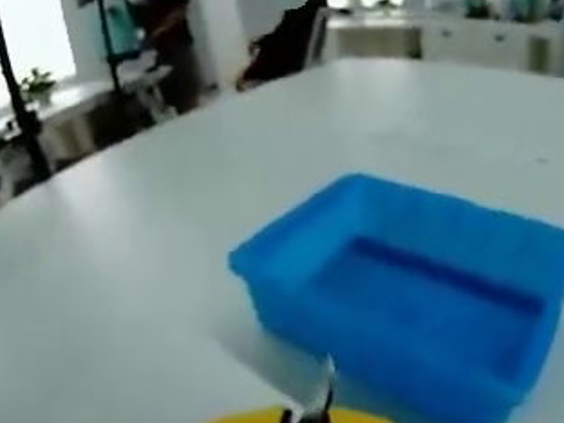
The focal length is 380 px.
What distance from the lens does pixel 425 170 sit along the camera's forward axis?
382mm

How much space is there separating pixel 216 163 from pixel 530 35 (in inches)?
93.81

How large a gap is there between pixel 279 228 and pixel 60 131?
2726 millimetres

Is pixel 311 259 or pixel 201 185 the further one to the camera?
pixel 201 185

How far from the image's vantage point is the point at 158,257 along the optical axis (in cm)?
32.9

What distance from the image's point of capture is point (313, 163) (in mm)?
443

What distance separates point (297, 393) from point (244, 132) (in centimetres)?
46.6

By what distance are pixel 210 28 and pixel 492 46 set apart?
9.625ft

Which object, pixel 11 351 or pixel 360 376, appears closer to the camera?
pixel 360 376

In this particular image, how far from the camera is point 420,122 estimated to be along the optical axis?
51.5cm

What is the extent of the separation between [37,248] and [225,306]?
28.8 cm

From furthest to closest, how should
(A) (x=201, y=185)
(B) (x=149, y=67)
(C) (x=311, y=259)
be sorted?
1. (B) (x=149, y=67)
2. (A) (x=201, y=185)
3. (C) (x=311, y=259)

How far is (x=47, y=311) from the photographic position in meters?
0.28

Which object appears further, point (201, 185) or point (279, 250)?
point (201, 185)

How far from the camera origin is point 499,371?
16.8 centimetres

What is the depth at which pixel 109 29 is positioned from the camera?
58.63 inches

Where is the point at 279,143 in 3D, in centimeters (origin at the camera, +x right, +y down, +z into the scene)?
(-0.4, -9.4, 52.4)

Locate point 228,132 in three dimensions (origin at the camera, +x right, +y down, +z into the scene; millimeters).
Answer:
(-87, -127, 609)

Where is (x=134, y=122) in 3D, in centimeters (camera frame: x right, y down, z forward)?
(-88.6, -53.7, 213.8)

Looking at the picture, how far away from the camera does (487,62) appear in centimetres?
211.6

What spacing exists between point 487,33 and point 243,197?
2413 mm

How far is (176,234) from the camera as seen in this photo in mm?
358

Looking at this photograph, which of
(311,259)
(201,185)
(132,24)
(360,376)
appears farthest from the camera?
(132,24)
